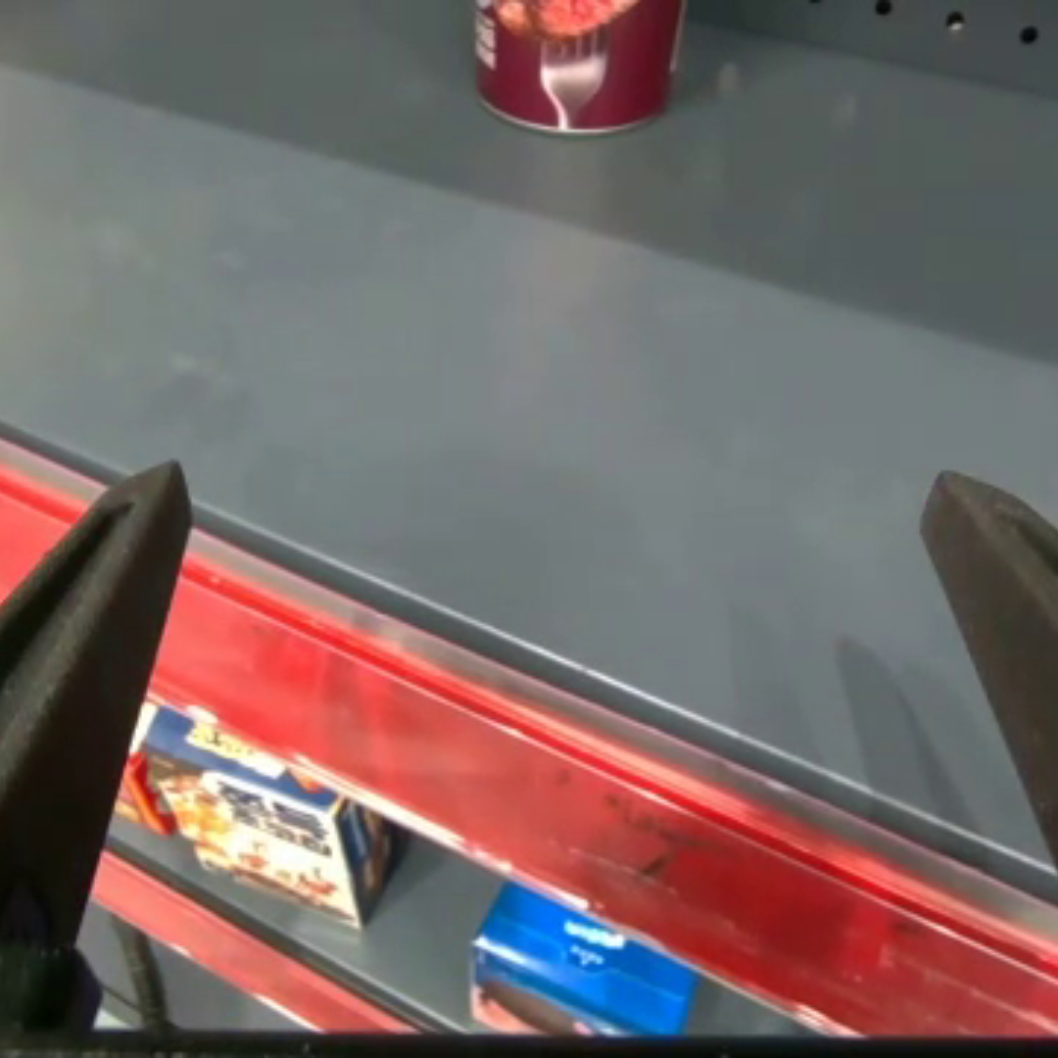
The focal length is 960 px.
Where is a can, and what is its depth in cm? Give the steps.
Pixel: (574, 57)
Endpoints: (477, 67), (674, 67)
Apparent size = 674 - 477 = 197 px
Real size ~ 6.3 cm
Depth = focal length * real size / apparent size = 960 * 6.3 / 197 = 30.7 cm
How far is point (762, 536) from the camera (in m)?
0.196
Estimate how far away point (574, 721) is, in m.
0.171
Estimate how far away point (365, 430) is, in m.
0.214
